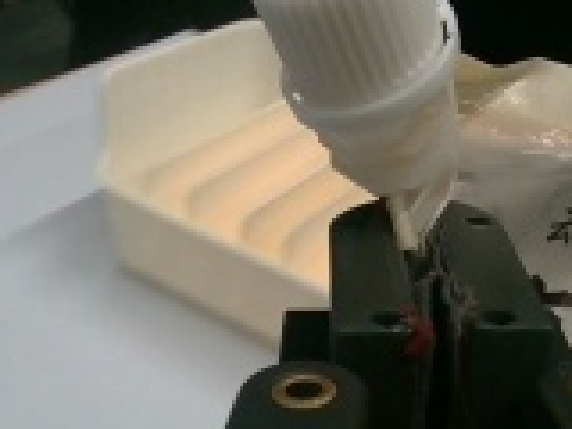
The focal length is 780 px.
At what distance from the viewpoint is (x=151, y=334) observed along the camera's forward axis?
34.3 centimetres

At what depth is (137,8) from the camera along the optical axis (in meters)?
1.45

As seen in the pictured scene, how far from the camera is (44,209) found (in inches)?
16.63

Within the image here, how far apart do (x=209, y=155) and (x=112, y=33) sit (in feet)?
4.08

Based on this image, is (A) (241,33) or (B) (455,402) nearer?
(B) (455,402)

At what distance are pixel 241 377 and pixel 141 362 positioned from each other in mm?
43

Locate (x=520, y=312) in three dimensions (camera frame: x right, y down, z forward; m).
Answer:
(0.023, 0.010, 0.075)

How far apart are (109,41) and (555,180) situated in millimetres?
1522

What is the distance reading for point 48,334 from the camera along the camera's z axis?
33.9 cm

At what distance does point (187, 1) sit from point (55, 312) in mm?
1086

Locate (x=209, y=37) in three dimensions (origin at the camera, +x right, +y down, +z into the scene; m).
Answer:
(-0.038, -0.089, 0.399)

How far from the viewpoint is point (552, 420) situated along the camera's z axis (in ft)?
0.21

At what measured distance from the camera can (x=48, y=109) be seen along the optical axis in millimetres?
526

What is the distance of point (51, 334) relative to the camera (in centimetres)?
34.0

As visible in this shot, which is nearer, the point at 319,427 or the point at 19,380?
the point at 319,427

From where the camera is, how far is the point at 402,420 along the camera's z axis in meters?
0.07

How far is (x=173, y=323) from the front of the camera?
0.35 meters

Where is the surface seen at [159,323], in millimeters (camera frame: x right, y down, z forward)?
(-56, 49, 350)

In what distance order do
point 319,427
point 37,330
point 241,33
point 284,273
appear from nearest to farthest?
1. point 319,427
2. point 284,273
3. point 37,330
4. point 241,33

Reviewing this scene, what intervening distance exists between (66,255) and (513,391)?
341 mm

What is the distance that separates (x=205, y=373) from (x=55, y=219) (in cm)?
14.0

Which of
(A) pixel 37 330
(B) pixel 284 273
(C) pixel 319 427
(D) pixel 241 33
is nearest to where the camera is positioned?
(C) pixel 319 427

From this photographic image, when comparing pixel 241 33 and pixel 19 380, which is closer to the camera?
pixel 19 380
